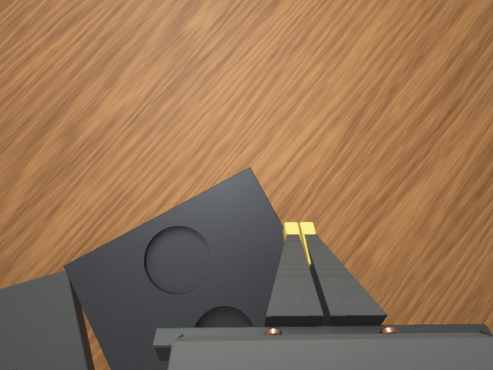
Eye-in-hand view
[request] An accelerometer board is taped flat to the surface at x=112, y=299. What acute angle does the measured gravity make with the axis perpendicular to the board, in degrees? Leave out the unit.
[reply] 0
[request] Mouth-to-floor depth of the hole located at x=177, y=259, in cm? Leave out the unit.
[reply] 0.5
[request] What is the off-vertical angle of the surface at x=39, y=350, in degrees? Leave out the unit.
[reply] 90
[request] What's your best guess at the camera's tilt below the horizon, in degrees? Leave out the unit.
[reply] 82
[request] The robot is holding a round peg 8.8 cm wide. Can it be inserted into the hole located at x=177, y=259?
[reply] no
